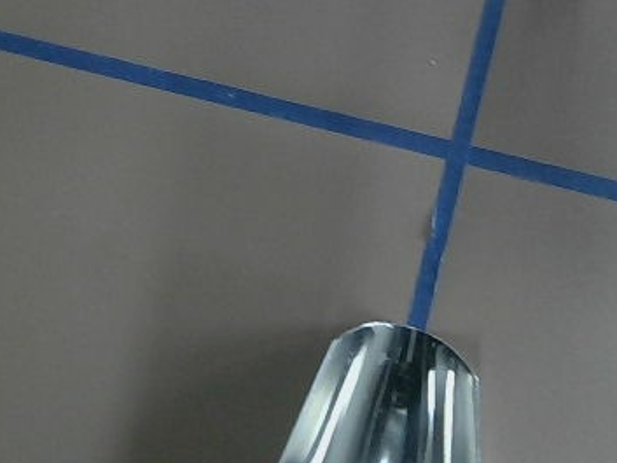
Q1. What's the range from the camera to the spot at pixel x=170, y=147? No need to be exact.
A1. 41 centimetres

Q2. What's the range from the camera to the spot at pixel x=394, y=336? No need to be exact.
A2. 39 centimetres

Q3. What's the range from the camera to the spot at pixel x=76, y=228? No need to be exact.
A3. 42 centimetres

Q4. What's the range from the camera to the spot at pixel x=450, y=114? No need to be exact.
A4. 40 centimetres

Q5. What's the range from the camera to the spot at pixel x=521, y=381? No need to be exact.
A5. 39 centimetres

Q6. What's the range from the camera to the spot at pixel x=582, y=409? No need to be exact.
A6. 39 centimetres

